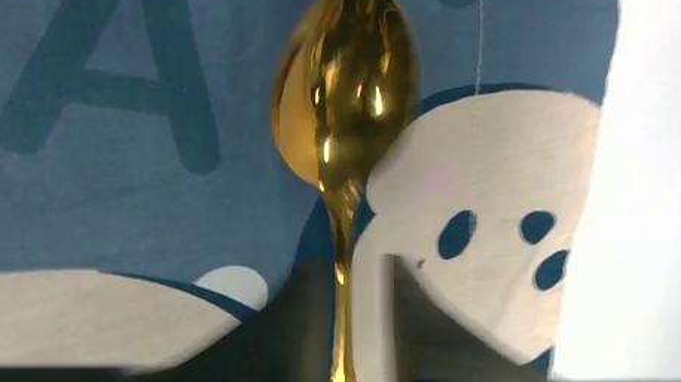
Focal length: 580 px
Determine whether the gripper is lined up with the gold spoon @ <344, 104> to a tolerance of 3 centimetres. True or false? False
